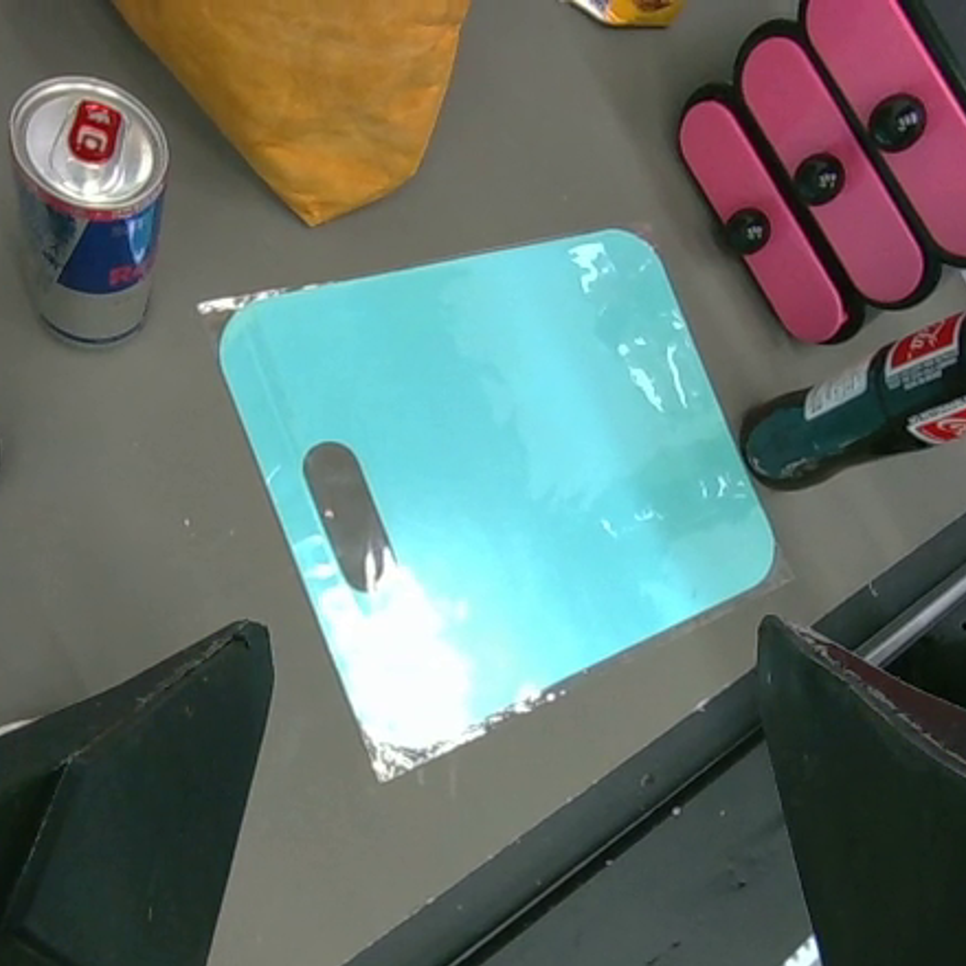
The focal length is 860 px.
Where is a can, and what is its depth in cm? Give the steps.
Pixel: (86, 143)
Edge pixels: (22, 218), (161, 201)
Size in the image = √((161 - 22)² + (218 - 201)²) = 140 px
Real size ≈ 5.2 cm
Depth = focal length × real size / size in the image = 860 × 5.2 / 140 = 31.9 cm
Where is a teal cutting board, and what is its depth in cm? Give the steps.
Pixel: (501, 466)
Edge pixels: (421, 267), (582, 670)
Size in the image = √((582 - 421)² + (670 - 267)²) = 434 px
Real size ≈ 25.3 cm
Depth = focal length × real size / size in the image = 860 × 25.3 / 434 = 50.1 cm
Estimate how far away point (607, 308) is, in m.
0.554
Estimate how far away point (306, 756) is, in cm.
42.3
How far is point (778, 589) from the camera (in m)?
0.570
